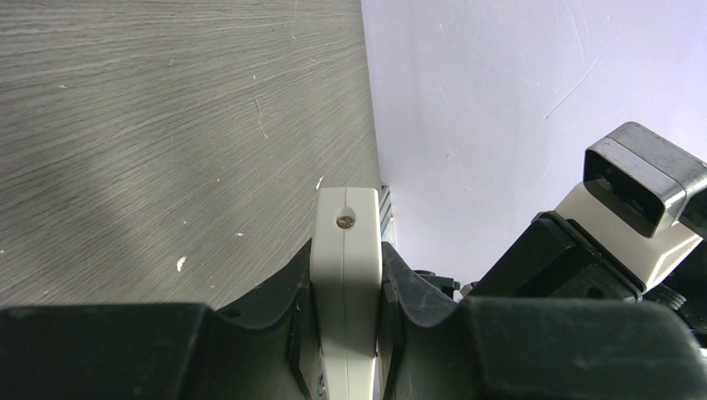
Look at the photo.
**Question:** What's the depth to the spot at pixel (x=661, y=112)? A rough figure will do. Answer in a sentence.
**Answer:** In camera coordinates, the spot at pixel (x=661, y=112) has a depth of 587 millimetres.

**Question:** Say whether the spot at pixel (x=266, y=257) sits closer to the lens than the spot at pixel (x=18, y=337) does. (Y/N)
**Answer:** N

**Question:** From the camera, how far is the spot at pixel (x=388, y=318)? A rough figure will do. Answer in a sentence.
**Answer:** In this image, the depth of the spot at pixel (x=388, y=318) is roughly 85 millimetres.

**Question:** What depth does the camera see the spot at pixel (x=281, y=329) at? A rough figure will do. Answer in a sentence.
**Answer:** In this image, the depth of the spot at pixel (x=281, y=329) is roughly 67 millimetres.

